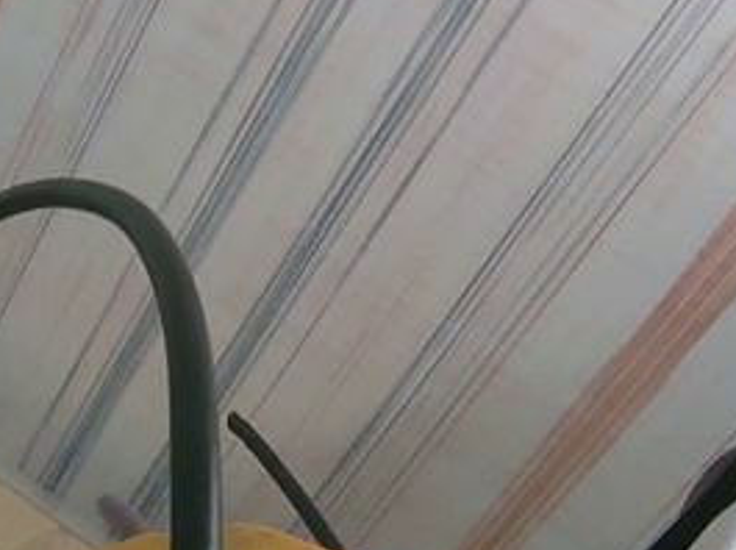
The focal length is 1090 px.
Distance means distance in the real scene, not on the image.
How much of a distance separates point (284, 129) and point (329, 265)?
0.103m

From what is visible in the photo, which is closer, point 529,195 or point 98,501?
point 529,195

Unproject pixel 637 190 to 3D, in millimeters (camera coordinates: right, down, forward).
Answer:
(168, -55, 721)

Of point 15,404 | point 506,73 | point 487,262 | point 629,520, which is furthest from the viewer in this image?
point 15,404

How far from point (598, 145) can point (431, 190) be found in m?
0.109

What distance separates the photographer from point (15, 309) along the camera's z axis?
0.842 m

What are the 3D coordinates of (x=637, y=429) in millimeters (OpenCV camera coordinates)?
(178, 102, 781)

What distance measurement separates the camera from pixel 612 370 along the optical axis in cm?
76.9

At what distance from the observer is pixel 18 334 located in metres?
0.849

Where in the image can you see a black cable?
[184,468]

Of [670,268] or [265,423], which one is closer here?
[670,268]

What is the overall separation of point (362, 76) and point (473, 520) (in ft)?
1.104

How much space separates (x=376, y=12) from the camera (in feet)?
2.318

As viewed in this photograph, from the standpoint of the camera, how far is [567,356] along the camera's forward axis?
771 mm

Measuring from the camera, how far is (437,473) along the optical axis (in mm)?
822

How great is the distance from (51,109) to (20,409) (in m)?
0.261

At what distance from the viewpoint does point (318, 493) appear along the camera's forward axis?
2.778 ft

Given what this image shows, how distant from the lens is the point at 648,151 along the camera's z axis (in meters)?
0.711
